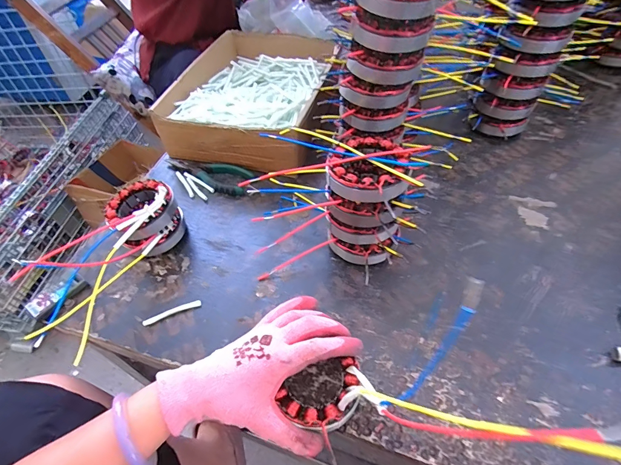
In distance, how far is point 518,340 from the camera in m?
0.378

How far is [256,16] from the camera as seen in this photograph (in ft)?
2.255

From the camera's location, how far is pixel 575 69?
72.5cm

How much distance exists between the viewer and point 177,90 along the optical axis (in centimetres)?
55.4

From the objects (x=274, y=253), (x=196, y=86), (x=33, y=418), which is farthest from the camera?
(x=196, y=86)

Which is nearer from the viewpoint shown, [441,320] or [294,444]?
[294,444]

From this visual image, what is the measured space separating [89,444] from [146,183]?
0.985ft

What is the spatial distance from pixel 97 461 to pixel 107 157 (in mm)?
1008

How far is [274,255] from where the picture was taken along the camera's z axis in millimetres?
455

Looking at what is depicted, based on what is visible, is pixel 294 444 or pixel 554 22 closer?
pixel 294 444

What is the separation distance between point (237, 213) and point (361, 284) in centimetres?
20.3

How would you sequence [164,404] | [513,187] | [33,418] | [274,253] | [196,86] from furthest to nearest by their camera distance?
[196,86] > [513,187] > [274,253] > [33,418] > [164,404]

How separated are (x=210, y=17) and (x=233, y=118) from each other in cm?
50.3

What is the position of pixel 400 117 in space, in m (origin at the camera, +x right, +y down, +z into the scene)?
(0.114, -0.148, 0.457)

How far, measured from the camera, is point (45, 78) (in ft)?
3.742

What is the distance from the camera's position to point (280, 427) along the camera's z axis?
29.5 cm

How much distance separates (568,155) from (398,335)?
42.4cm

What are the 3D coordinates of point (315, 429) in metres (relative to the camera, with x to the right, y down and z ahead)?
(0.003, 0.170, 0.303)

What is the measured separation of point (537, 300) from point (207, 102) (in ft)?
1.737

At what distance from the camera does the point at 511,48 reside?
49.2 cm

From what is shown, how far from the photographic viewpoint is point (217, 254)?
1.488 ft

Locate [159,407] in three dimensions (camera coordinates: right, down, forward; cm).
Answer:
(-12.3, 14.2, 27.5)

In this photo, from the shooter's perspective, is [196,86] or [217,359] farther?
[196,86]
